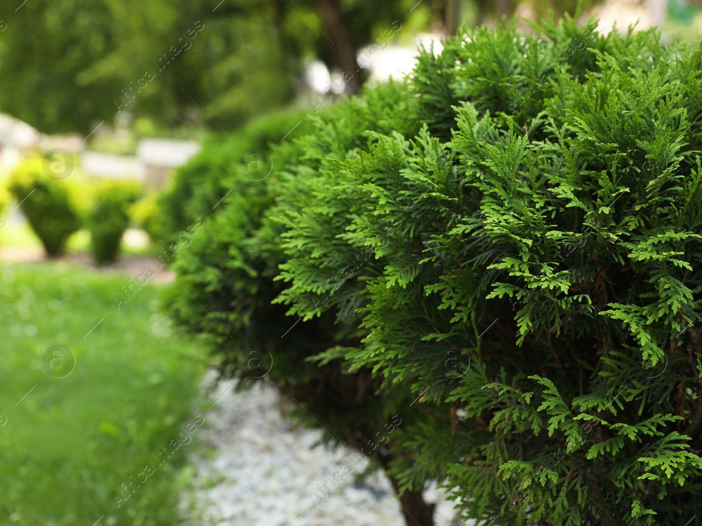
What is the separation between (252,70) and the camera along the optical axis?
15.0m

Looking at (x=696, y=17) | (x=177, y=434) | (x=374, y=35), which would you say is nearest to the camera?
(x=177, y=434)

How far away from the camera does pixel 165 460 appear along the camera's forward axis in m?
4.98

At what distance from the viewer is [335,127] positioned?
272cm

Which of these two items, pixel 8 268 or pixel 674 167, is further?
pixel 8 268

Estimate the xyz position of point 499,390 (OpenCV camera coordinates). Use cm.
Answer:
(51, 43, 202)

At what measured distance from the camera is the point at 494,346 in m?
2.16

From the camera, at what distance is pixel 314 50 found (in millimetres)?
18773

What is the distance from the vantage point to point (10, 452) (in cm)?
488

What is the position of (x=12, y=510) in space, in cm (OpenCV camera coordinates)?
(-237, 174, 419)

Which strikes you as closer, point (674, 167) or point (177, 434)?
point (674, 167)

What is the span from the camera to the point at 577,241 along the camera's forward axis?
71.7 inches

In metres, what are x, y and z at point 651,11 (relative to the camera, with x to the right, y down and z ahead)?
(7.97, -6.67, 15.75)

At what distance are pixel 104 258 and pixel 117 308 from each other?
4707mm

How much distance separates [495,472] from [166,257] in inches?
208

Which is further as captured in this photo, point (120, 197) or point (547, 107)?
point (120, 197)

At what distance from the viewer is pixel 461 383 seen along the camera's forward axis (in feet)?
6.90

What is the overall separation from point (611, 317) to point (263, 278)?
6.41 ft

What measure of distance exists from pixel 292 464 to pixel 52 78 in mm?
23154

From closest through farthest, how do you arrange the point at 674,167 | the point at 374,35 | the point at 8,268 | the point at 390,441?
the point at 674,167 < the point at 390,441 < the point at 8,268 < the point at 374,35

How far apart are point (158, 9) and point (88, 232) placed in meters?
5.83

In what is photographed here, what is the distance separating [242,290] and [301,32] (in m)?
16.7

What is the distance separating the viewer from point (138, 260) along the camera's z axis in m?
14.3
